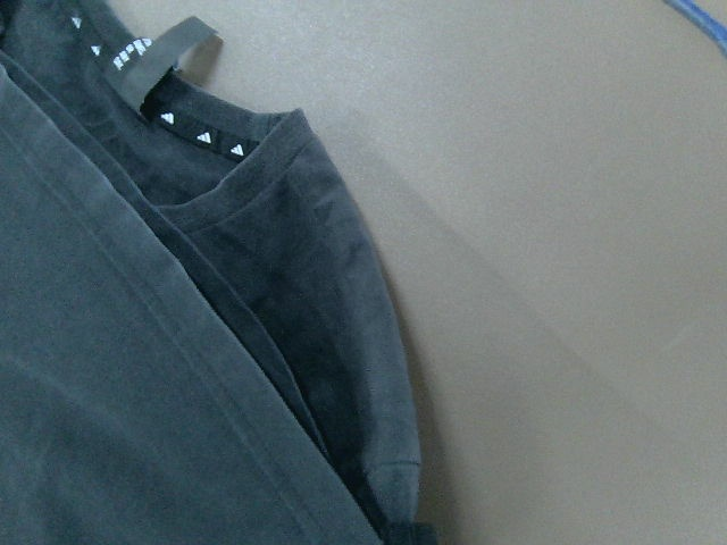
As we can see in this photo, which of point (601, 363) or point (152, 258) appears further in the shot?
point (152, 258)

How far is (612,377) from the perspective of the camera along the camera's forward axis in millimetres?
203

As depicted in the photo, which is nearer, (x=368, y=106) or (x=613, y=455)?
(x=613, y=455)

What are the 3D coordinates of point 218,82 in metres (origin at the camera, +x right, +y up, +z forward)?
(-0.069, 0.089, 0.248)

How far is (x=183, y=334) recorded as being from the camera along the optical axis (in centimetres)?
21.4

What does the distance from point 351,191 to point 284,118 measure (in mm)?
43

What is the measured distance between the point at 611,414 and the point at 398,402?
82mm

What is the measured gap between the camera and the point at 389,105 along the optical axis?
0.231 m

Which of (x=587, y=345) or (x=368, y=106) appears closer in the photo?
(x=587, y=345)

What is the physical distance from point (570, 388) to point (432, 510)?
73 millimetres

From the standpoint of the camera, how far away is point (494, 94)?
8.78 inches

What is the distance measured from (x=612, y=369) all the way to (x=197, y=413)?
16.2cm

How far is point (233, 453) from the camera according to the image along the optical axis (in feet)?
0.650

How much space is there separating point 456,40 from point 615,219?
0.335 feet

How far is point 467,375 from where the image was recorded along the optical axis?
0.698 ft

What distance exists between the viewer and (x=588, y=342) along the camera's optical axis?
0.675ft

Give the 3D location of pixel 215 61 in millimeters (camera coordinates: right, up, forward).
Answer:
(-71, 99, 250)

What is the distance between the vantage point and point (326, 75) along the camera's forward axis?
23.8 cm

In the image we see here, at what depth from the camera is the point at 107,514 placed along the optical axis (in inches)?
8.16

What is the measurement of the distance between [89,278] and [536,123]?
0.204 m

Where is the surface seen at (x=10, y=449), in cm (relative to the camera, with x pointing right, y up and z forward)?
(-15.2, -7.7, 22.4)
